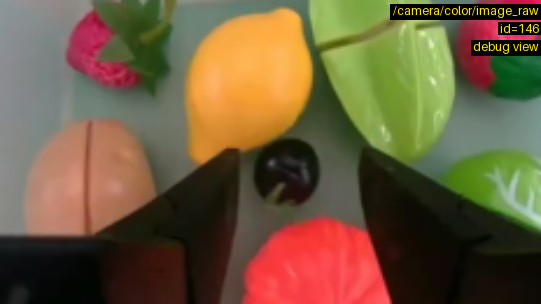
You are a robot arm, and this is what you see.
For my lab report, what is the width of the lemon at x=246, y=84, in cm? 4.5 centimeters
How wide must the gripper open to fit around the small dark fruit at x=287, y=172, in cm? 2.5 centimeters
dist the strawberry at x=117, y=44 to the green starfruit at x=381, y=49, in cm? 9.1 centimeters
